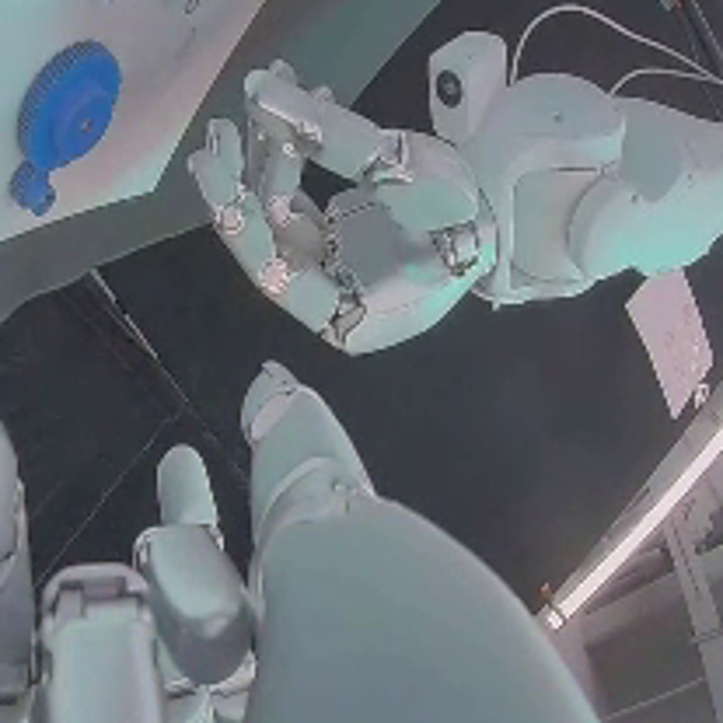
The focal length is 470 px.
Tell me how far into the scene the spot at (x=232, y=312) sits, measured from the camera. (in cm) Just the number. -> 93.7
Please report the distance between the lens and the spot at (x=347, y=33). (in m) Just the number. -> 0.501
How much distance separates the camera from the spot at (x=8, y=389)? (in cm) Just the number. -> 70.4
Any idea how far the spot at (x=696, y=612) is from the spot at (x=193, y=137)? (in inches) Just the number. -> 103.4
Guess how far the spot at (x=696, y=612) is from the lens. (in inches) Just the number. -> 75.2
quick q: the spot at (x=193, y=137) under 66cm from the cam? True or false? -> True.
